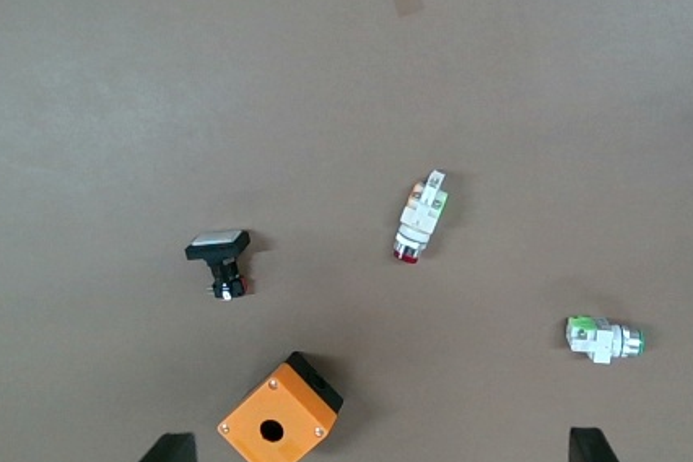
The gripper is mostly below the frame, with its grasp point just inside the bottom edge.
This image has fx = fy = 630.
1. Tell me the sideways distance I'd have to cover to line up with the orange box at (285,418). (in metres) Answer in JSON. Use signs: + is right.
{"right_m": -0.115}
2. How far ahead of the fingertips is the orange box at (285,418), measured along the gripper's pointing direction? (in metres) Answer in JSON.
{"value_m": 0.379}
